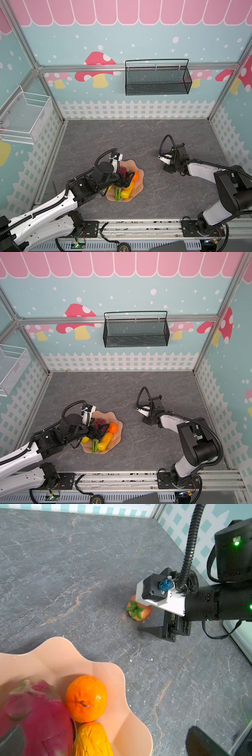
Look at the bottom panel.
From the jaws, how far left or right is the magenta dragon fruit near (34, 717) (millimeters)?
Best guess: 67 millimeters to the left.

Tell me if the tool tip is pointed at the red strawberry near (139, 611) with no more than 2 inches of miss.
No

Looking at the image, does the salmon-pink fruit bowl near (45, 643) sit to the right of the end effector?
No

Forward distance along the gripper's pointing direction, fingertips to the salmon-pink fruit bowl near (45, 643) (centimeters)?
Estimated 14.4 centimeters.

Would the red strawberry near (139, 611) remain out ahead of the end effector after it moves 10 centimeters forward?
Yes

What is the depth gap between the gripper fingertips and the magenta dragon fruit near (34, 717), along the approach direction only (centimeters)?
5.4 centimeters or so.

